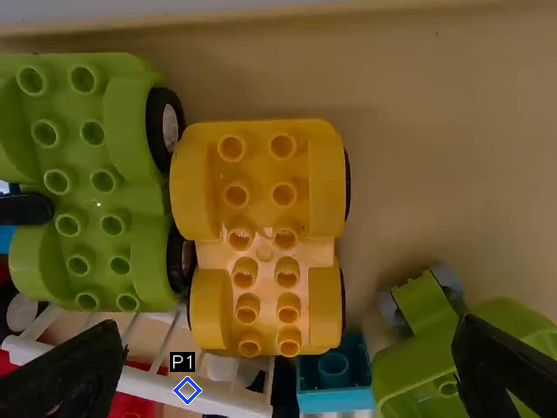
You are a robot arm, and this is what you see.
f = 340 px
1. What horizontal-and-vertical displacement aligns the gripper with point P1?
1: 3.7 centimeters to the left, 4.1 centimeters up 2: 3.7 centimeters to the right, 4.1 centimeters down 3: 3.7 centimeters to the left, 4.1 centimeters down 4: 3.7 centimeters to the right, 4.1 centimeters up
3
